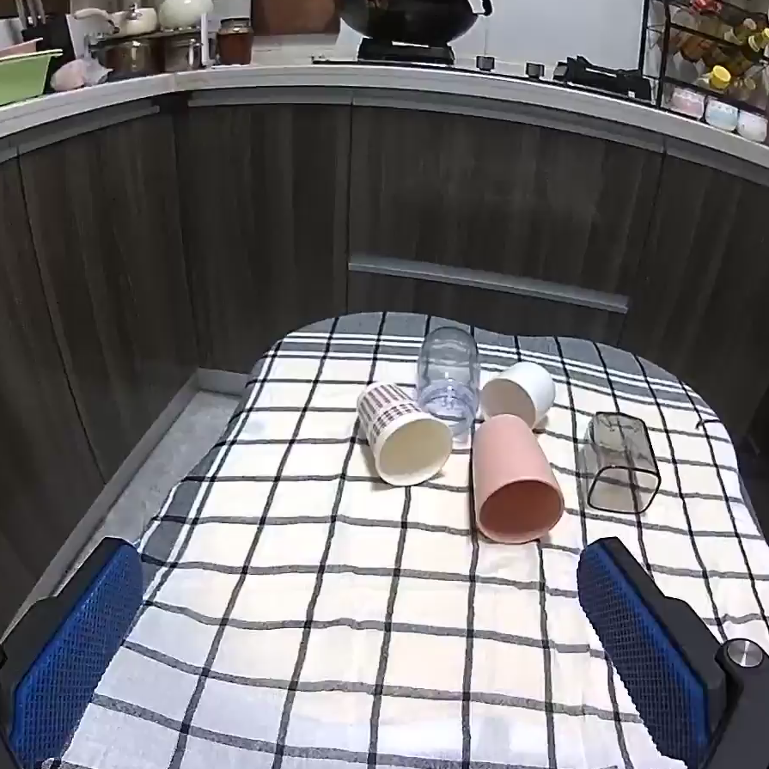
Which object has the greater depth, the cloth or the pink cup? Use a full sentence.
Comparing the cloth with the pink cup, the object at greater depth is the pink cup.

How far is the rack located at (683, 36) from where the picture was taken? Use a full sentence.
The rack located at (683, 36) sits 36 inches from the camera.

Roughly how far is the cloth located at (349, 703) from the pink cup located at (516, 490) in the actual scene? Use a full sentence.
The Euclidean distance from the cloth located at (349, 703) to the pink cup located at (516, 490) measures 9 inches.

